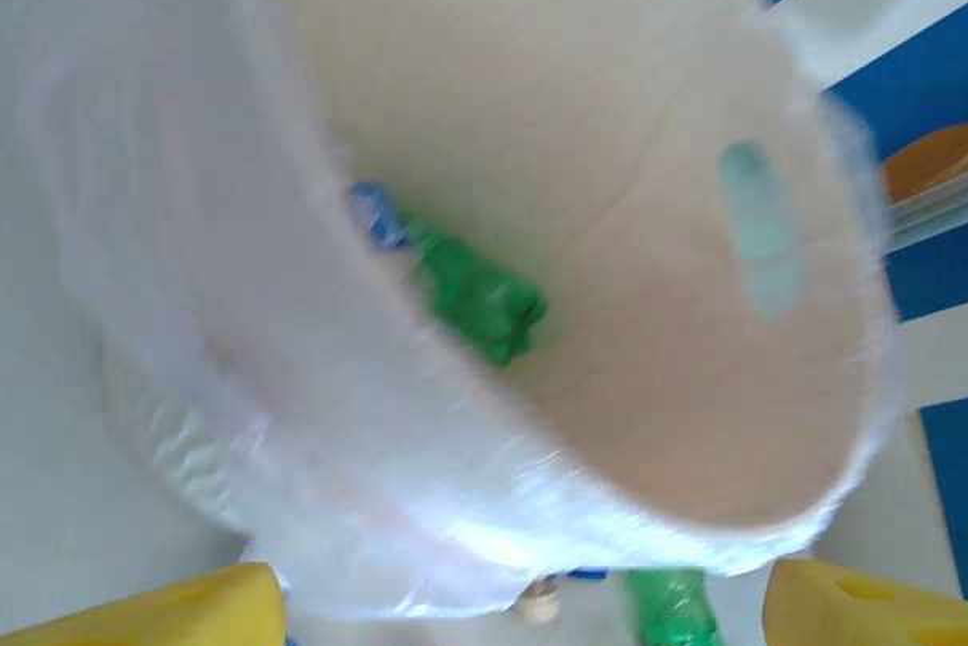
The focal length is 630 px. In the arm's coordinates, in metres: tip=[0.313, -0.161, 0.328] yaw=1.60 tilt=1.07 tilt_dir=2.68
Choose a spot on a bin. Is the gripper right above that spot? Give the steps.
Bin: at (687, 296)
Going straight down, the gripper lands at: (121, 634)
Offset right in the picture ≈ 0.181 m
Offset up in the picture ≈ 0.156 m
Picture right, in the arm's axes = (cos(yaw), sin(yaw)) = (cos(1.60), sin(1.60)) = (-0.029, 1.000)
Picture up, in the arm's axes = (-sin(yaw), cos(yaw)) = (-1.000, -0.029)
Move = offset right · picture right + offset up · picture up = 0.181 · (-0.029, 1.000) + 0.156 · (-1.000, -0.029) = (-0.161, 0.176) m
Target = tip + move = (0.313, -0.161) + (-0.161, 0.176) = (0.152, 0.015) m
Length of the move = √((-0.161)² + 0.176²) = 0.239 m
Lined up (within 0.02 m)? 0.239 ≥ 0.02, so no
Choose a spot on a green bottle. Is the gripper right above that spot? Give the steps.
Green bottle: at (478, 293)
Going straight down, the gripper lands at: (121, 634)
Offset right in the picture ≈ 0.125 m
Offset up in the picture ≈ 0.186 m
Picture right, in the arm's axes = (cos(yaw), sin(yaw)) = (cos(1.60), sin(1.60)) = (-0.029, 1.000)
Picture up, in the arm's axes = (-sin(yaw), cos(yaw)) = (-1.000, -0.029)
Move = offset right · picture right + offset up · picture up = 0.125 · (-0.029, 1.000) + 0.186 · (-1.000, -0.029) = (-0.190, 0.120) m
Target = tip + move = (0.313, -0.161) + (-0.190, 0.120) = (0.123, -0.041) m
Length of the move = √((-0.190)² + 0.120²) = 0.225 m
Lined up (within 0.02 m)? 0.225 ≥ 0.02, so no
